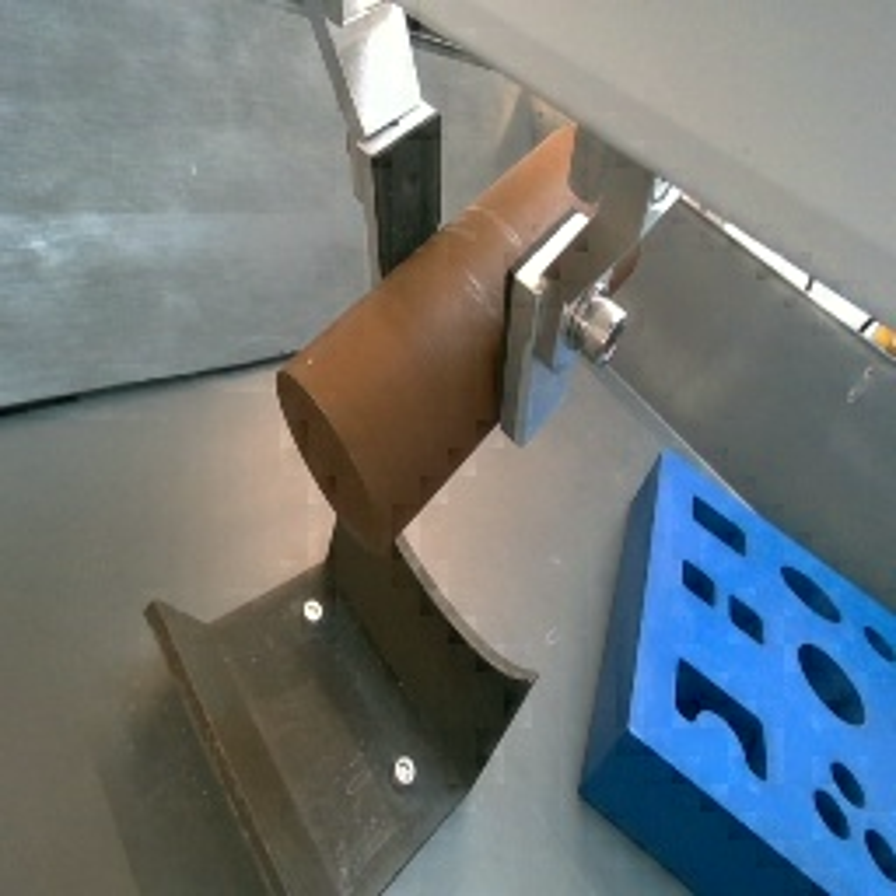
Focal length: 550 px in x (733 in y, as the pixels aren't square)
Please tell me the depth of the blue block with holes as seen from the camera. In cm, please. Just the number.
29.5
